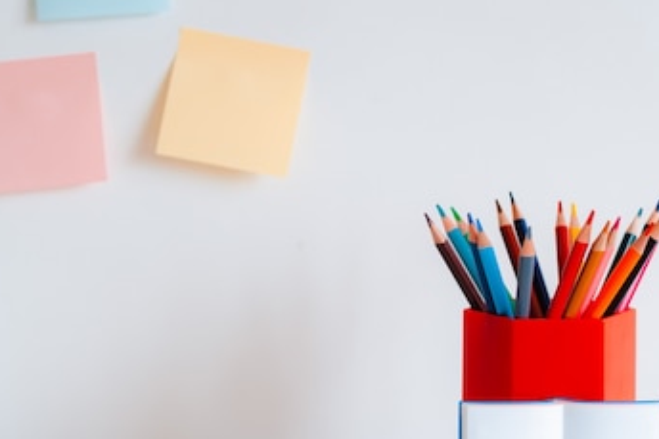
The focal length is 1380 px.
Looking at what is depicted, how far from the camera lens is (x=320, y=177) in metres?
1.17

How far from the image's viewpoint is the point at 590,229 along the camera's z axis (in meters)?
1.07

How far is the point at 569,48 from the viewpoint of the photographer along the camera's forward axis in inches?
46.3

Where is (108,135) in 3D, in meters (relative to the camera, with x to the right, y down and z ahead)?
(-0.19, -0.07, 1.17)

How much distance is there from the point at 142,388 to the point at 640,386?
1.40 feet

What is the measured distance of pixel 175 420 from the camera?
3.89 ft

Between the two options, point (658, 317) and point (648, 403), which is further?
point (658, 317)

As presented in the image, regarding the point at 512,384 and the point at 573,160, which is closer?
the point at 512,384

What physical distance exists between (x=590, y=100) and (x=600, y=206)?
9 cm

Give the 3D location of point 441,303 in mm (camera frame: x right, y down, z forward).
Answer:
(95, 72, 1181)

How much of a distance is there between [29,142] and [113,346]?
19 cm

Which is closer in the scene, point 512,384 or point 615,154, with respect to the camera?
point 512,384

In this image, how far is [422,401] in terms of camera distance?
1.19 m

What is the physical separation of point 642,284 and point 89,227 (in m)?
0.48

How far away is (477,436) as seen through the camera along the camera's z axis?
0.92 m

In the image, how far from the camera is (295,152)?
46.1 inches

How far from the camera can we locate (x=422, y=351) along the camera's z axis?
1.18 meters

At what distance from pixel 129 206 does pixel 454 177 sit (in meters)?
0.28

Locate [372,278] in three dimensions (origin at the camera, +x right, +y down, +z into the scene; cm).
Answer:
(4, 5, 118)

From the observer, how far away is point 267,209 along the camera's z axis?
46.3 inches

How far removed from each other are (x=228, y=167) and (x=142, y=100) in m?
0.09
